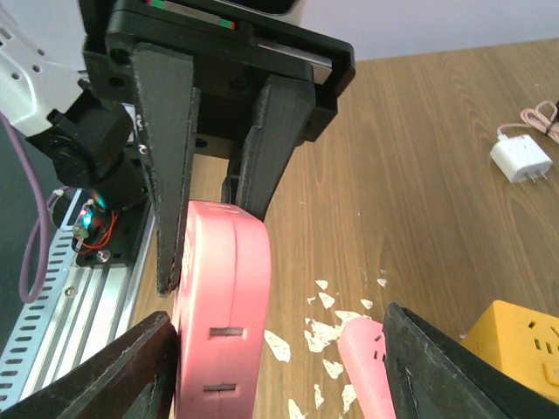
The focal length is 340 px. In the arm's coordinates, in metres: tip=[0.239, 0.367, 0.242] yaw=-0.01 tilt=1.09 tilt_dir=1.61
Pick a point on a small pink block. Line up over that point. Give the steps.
Small pink block: at (362, 346)
Spot straight below the gripper: (282, 328)
Offset right in the image ≈ 0.042 m
Offset up in the image ≈ 0.038 m (as if seen from straight overhead; perspective puts the point's pixel below the landing spot)
Image right, in the arm's axes = (cos(yaw), sin(yaw)) = (cos(-0.01), sin(-0.01)) = (1.000, -0.010)
Image up, in the arm's axes = (-sin(yaw), cos(yaw)) = (0.010, 1.000)
Move = offset right × image right + offset up × image up = 0.042 × (1.000, -0.010) + 0.038 × (0.010, 1.000) = (0.042, 0.038) m
Target = tip + move = (0.239, 0.367) + (0.042, 0.038) = (0.281, 0.405) m
Distance to move = √(0.042² + 0.038²) = 0.057 m
Lined up to begin with (within 0.02 m)? 0.057 ≥ 0.02, so no
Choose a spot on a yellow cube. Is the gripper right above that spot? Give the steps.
Yellow cube: at (515, 338)
Spot straight below the gripper: (282, 328)
Offset right in the image ≈ 0.130 m
Offset up in the image ≈ 0.028 m (as if seen from straight overhead; perspective puts the point's pixel below the landing spot)
Image right, in the arm's axes = (cos(yaw), sin(yaw)) = (cos(-0.01), sin(-0.01)) = (1.000, -0.010)
Image up, in the arm's axes = (-sin(yaw), cos(yaw)) = (0.010, 1.000)
Move = offset right × image right + offset up × image up = 0.130 × (1.000, -0.010) + 0.028 × (0.010, 1.000) = (0.130, 0.027) m
Target = tip + move = (0.239, 0.367) + (0.130, 0.027) = (0.369, 0.394) m
Distance to move = √(0.130² + 0.027²) = 0.133 m
Lined up (within 0.02 m)? 0.133 ≥ 0.02, so no
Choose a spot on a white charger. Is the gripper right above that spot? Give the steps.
White charger: at (519, 156)
Spot straight below the gripper: (282, 328)
Offset right in the image ≈ 0.240 m
Offset up in the image ≈ 0.232 m
Image right, in the arm's axes = (cos(yaw), sin(yaw)) = (cos(-0.01), sin(-0.01)) = (1.000, -0.010)
Image up, in the arm's axes = (-sin(yaw), cos(yaw)) = (0.010, 1.000)
Move = offset right × image right + offset up × image up = 0.240 × (1.000, -0.010) + 0.232 × (0.010, 1.000) = (0.242, 0.230) m
Target = tip + move = (0.239, 0.367) + (0.242, 0.230) = (0.481, 0.597) m
Distance to move = √(0.242² + 0.230²) = 0.334 m
Lined up (within 0.02 m)? 0.334 ≥ 0.02, so no
